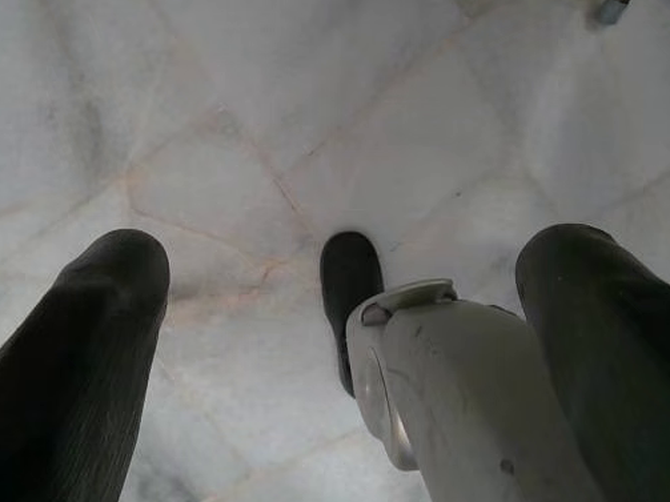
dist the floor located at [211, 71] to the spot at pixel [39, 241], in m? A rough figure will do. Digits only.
0.27
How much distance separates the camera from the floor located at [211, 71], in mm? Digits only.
584
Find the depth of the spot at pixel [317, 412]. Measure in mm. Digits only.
620
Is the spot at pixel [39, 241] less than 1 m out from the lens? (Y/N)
Y
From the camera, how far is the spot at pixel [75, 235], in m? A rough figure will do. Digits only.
0.59
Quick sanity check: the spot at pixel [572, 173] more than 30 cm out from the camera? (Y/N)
Y
